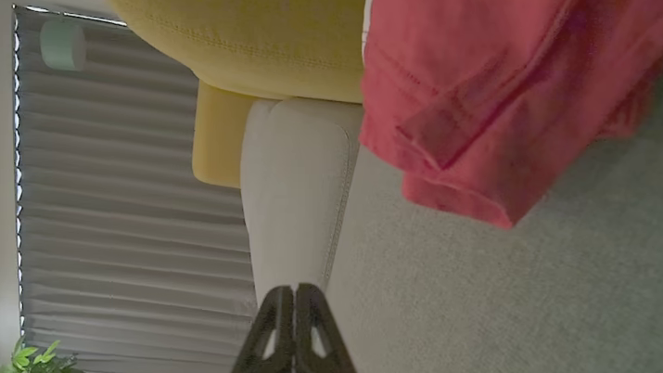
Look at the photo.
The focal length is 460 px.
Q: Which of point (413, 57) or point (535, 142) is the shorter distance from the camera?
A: point (535, 142)
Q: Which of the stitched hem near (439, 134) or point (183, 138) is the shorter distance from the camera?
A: the stitched hem near (439, 134)
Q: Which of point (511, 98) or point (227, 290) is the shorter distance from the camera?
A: point (511, 98)
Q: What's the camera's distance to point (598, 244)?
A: about 15.2cm
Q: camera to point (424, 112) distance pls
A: about 14.2cm
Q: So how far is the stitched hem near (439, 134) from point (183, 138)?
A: about 381.0cm
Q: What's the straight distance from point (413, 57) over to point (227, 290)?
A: about 409.5cm
